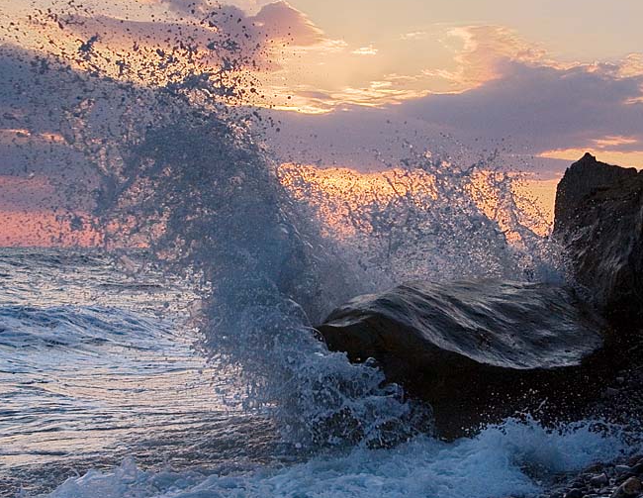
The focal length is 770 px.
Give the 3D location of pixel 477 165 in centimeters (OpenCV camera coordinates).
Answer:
(168, -90, 841)

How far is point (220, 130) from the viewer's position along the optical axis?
596 centimetres

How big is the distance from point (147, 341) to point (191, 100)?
634 centimetres

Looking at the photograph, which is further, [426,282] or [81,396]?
[81,396]

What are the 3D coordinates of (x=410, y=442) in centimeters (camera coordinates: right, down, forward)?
(54, 118, 473)

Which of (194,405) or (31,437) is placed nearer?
(31,437)

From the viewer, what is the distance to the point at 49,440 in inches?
218

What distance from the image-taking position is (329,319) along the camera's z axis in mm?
5159

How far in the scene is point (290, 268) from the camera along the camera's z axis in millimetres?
5840

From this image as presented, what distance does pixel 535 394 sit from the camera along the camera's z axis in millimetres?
5072

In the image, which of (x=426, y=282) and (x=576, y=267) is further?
(x=576, y=267)

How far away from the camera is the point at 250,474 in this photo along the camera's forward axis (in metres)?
4.39

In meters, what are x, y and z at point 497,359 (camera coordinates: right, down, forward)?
(1.13, 0.72, 5.03)

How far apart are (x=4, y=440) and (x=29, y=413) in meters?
0.92

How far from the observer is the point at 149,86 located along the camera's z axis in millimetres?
5853

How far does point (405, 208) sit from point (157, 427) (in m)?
3.19

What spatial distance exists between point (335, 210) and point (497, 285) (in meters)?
1.58

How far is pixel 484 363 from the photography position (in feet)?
16.0

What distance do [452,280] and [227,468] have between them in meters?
2.69

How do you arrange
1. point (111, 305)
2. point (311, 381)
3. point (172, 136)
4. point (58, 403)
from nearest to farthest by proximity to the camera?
point (311, 381)
point (172, 136)
point (58, 403)
point (111, 305)

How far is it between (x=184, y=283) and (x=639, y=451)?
3.22 m

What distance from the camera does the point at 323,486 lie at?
4.09 meters

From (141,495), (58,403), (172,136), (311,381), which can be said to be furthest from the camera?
(58,403)
